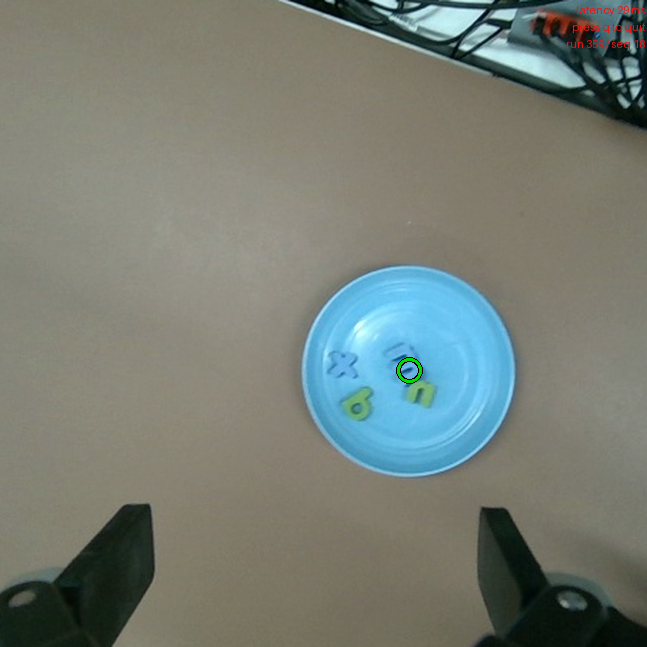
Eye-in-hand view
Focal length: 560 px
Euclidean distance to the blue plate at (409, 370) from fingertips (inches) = 15.2
